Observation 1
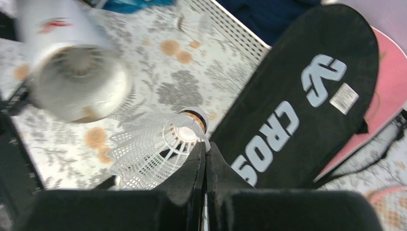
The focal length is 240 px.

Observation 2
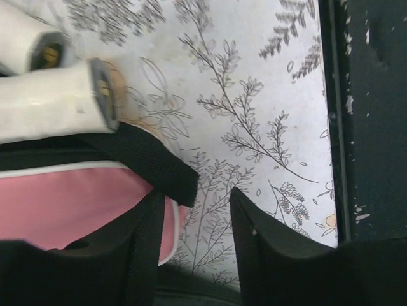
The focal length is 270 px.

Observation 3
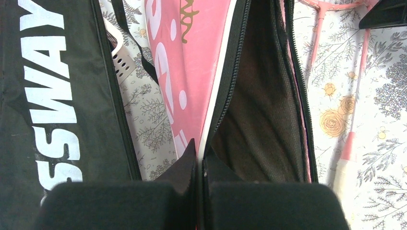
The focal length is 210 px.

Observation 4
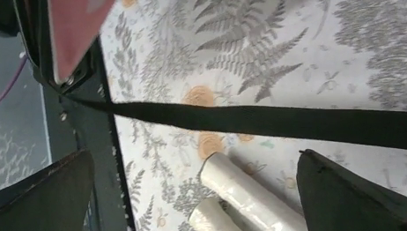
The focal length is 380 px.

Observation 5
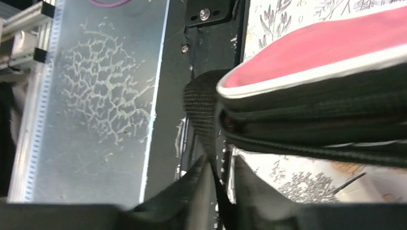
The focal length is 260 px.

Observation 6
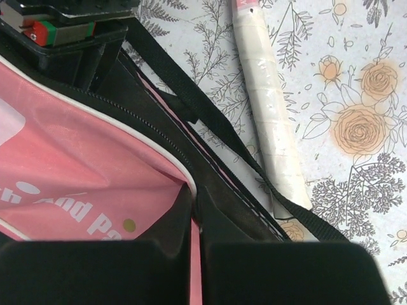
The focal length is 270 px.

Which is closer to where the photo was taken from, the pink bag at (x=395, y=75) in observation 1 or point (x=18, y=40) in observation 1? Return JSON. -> {"value": "point (x=18, y=40) in observation 1"}
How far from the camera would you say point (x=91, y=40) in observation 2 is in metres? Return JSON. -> {"value_m": 0.141}
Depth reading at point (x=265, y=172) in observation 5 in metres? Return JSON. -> {"value_m": 0.257}
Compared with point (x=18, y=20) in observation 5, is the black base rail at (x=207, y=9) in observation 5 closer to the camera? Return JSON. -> {"value": true}
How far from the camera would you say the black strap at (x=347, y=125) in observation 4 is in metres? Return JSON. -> {"value_m": 0.273}
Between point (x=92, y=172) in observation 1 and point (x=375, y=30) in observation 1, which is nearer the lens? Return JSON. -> {"value": "point (x=92, y=172) in observation 1"}
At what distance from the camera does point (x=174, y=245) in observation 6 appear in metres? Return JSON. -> {"value_m": 0.071}
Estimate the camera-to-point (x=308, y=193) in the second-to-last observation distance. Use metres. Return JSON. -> {"value_m": 0.229}
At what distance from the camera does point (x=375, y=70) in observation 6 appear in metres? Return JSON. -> {"value_m": 0.217}
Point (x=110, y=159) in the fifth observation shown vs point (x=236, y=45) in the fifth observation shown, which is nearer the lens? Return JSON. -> {"value": "point (x=236, y=45) in the fifth observation shown"}
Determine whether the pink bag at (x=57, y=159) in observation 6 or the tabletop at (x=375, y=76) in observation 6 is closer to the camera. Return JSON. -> {"value": "pink bag"}
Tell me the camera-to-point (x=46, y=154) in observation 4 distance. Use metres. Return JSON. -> {"value_m": 0.506}
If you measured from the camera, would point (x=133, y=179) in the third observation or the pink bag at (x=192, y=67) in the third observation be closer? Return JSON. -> {"value": "pink bag at (x=192, y=67) in the third observation"}
